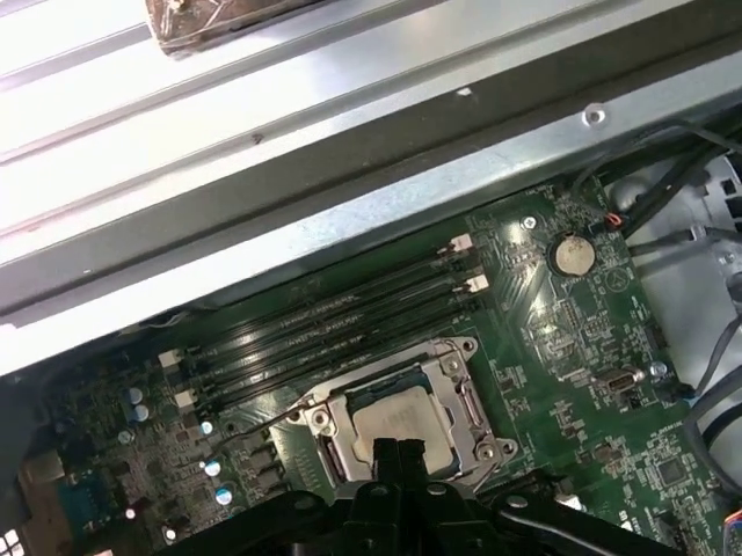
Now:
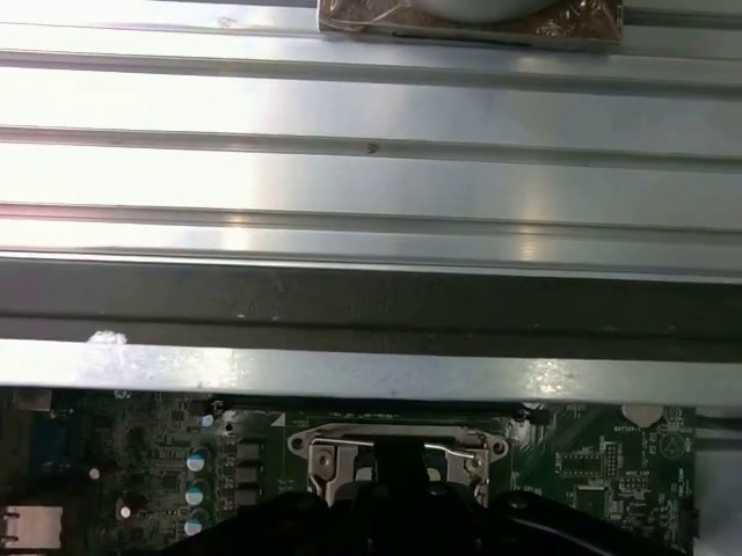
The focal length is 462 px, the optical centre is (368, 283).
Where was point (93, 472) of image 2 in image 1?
[128, 512]
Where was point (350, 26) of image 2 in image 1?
[189, 39]
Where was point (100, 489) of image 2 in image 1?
[143, 526]
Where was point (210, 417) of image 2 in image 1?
[207, 424]
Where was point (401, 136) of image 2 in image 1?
[276, 116]
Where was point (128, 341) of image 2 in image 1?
[17, 326]
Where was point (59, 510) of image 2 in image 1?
[110, 552]
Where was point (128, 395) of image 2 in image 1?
[132, 437]
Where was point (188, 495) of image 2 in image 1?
[218, 498]
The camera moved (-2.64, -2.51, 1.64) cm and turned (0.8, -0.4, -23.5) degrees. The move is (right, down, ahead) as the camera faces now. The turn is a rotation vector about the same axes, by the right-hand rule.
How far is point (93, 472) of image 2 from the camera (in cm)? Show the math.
In image 1: (128, 512)
Lens distortion: small
With the camera's turn undone = (128, 512) rotated by (-0.8, 0.4, 23.5) degrees = (58, 404)
Disparity in y = 404 - 472 = -68 px
Pixels from centre = 404 - 283 = 121 px
Depth = (focal length * move down - pixels from centre * move ahead) / disparity = (462 * (-2.51) - 121 * 1.64) / (-68) = (-1159.62 - 198.44) / (-68) = -1358.06 / (-68) = 20.0 cm
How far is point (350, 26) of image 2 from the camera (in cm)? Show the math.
In image 1: (189, 39)
Lens distortion: small
With the camera's turn undone = (189, 39) rotated by (-0.8, 0.4, 23.5) degrees = (304, -2)
Disparity in x = 304 - 350 = -46 px
Pixels from centre = 304 - 368 = -64 px
Depth = (focal length * move right - pixels from centre * move ahead) / disparity = (462 * (-2.64) - (-64) * 1.64) / (-46) = (-1219.68 - (-104.96)) / (-46) = -1114.72 / (-46) = 24.2 cm
